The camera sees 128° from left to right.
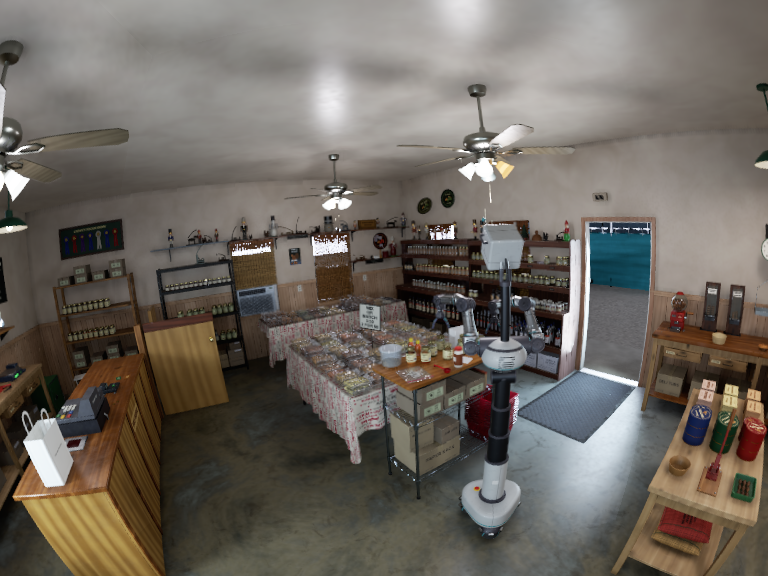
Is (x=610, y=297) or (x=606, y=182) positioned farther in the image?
(x=610, y=297)

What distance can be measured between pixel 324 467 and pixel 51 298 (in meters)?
5.031

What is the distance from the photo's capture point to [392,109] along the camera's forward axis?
264.1 cm

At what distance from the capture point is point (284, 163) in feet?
14.172

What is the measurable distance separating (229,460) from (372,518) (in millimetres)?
1569

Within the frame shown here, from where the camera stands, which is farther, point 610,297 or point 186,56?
point 610,297

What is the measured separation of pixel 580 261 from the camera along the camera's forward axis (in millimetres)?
3928

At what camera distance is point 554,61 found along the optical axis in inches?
64.33

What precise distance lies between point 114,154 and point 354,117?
7.792ft

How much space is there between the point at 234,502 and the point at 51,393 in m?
3.438

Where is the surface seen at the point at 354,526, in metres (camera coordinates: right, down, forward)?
(-0.211, 1.706, 2.037)

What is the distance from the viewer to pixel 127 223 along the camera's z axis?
4277 millimetres

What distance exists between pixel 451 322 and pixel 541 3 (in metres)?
4.907

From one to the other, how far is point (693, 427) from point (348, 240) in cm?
594.6

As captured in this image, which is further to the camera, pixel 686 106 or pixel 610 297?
pixel 610 297

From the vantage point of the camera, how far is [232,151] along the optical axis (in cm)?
332.1

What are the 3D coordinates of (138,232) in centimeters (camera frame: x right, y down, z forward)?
(-386.9, -87.5, 439.8)

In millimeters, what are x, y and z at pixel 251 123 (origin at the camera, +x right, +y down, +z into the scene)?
(-1141, -1416, 2569)

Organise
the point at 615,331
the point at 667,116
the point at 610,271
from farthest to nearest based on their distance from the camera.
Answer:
the point at 610,271
the point at 615,331
the point at 667,116

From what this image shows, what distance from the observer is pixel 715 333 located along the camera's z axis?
2228 millimetres

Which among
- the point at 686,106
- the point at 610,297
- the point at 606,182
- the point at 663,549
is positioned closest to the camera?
the point at 663,549

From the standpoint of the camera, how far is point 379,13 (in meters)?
1.237

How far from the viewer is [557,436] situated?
2821 mm
